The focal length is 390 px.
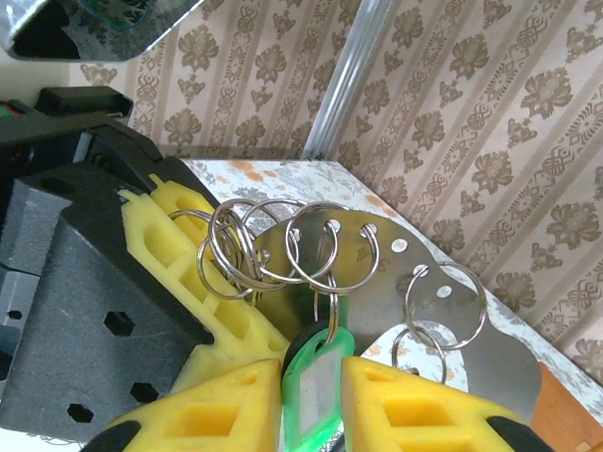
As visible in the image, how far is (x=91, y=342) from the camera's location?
0.247ft

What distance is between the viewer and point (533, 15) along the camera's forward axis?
22.14 inches

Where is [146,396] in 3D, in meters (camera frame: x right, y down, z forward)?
(-0.032, 0.036, 0.081)

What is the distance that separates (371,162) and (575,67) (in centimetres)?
37.7

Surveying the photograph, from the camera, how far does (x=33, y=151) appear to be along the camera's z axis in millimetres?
80

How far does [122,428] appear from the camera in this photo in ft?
0.20

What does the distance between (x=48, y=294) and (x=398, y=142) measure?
74.6 cm

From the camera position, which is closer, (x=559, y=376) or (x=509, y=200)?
(x=559, y=376)

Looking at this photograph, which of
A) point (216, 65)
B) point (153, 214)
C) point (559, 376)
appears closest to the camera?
point (153, 214)

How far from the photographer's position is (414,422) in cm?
7.2

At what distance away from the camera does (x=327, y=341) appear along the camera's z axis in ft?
0.30

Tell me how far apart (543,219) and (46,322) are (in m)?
0.65

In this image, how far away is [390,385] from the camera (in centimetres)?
7.4

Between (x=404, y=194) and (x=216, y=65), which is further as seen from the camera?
(x=404, y=194)

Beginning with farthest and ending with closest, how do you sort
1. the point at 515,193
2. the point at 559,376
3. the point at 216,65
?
1. the point at 216,65
2. the point at 515,193
3. the point at 559,376

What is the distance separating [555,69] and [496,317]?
37.0 cm

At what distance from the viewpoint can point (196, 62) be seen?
24.76 inches

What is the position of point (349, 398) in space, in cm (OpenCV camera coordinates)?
(1.0, 3.5, 7.9)

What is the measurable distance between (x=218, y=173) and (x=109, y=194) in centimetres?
56.7

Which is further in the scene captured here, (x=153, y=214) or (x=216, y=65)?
(x=216, y=65)

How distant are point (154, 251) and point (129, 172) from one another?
23mm

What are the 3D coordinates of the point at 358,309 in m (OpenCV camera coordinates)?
(0.015, 0.021, 0.100)

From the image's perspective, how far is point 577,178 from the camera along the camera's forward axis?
539 millimetres
